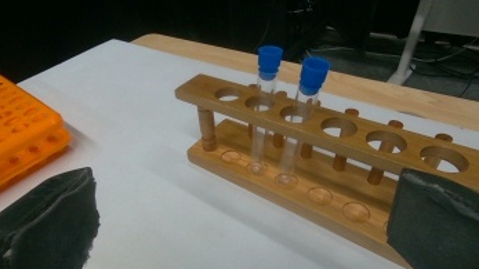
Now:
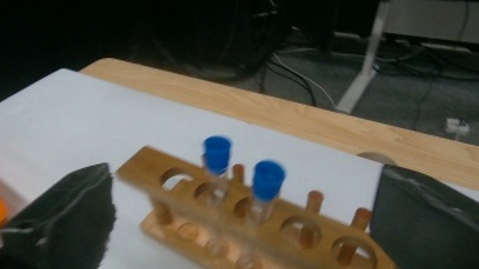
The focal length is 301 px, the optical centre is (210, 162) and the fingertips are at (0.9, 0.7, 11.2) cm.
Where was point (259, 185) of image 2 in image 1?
[307, 71]
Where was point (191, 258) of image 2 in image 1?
[232, 179]
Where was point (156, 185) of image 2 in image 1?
[211, 97]
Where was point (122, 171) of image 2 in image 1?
[180, 90]
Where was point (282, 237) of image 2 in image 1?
[322, 132]
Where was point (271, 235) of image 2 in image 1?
[313, 127]
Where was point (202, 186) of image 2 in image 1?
[251, 99]
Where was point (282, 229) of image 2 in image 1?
[322, 127]
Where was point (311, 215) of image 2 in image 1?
[349, 117]
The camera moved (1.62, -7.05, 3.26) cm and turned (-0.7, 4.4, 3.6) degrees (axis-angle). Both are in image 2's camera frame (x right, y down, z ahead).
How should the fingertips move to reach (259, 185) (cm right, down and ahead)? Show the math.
Match in image 1: (307, 71)
Lens distortion: small
With the camera's turn undone = (307, 71) rotated by (0.7, -4.4, -3.6) degrees = (277, 64)
Parallax in y = 64 - 185 = -121 px
Pixels from centre = 64 - 162 = -98 px
Depth = (focal length · move down - pixels from centre · move ahead) / parallax = (301 · (-7.05) - (-98) · 3.26) / (-121) = (-2122.05 - (-319.48)) / (-121) = -1802.57 / (-121) = 14.9 cm
Right of the camera = (x - centre x) · depth / focal length = (259 - 210) · 14.9 / 301 = 2.4 cm
Down from the camera = (y - centre y) · depth / focal length = (185 - 162) · 14.9 / 301 = 1.1 cm
From the fingertips = (right, down, depth) - fingertips = (2.4, 1.1, 14.9) - (0.9, 0.7, 11.2) = (1.5, 0.4, 3.7) cm
Between the fingers? no
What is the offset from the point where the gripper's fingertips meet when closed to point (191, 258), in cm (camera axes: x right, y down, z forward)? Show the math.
Match in image 1: (232, 179)
Lens distortion: small
With the camera's turn undone = (232, 179) rotated by (0.7, -4.4, -3.6) degrees = (210, 175)
Parallax in y = 175 - 258 = -83 px
Pixels from centre = 175 - 162 = 13 px
Depth = (focal length · move down - pixels from centre · move ahead) / parallax = (301 · (-7.05) - 13 · 3.26) / (-83) = (-2122.05 - 42.38) / (-83) = -2164.43 / (-83) = 26.1 cm
Right of the camera = (x - centre x) · depth / focal length = (191 - 210) · 26.1 / 301 = -1.6 cm
Down from the camera = (y - centre y) · depth / focal length = (258 - 162) · 26.1 / 301 = 8.3 cm
From the fingertips = (right, down, depth) - fingertips = (-1.6, 8.3, 26.1) - (0.9, 0.7, 11.2) = (-2.5, 7.6, 14.9) cm
Between the fingers? no
